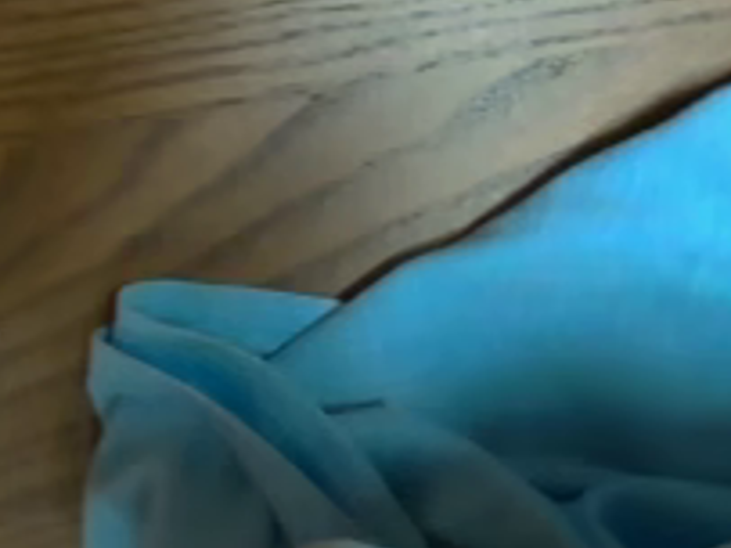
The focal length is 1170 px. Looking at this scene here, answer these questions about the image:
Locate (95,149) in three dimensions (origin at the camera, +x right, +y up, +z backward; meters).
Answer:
(-0.057, 0.026, -0.249)

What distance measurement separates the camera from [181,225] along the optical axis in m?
0.254

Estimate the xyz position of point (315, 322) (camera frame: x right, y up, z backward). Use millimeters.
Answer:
(-11, -11, -258)

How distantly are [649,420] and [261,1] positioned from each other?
4.90 inches

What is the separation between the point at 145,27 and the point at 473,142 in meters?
0.073

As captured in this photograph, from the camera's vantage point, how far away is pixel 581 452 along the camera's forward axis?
264 millimetres

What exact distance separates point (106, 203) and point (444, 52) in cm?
7.9

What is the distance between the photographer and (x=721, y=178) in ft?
0.835

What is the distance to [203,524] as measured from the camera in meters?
0.245

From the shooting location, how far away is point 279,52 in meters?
0.247

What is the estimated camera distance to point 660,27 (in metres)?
0.252

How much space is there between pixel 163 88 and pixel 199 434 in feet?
0.241

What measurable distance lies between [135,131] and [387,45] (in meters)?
0.056

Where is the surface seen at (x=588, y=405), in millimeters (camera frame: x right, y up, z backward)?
(50, -30, -262)

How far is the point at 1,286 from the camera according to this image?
254 millimetres

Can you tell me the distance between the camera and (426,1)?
0.247 meters

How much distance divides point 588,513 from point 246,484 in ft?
0.249

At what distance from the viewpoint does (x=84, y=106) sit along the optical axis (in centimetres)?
24.7
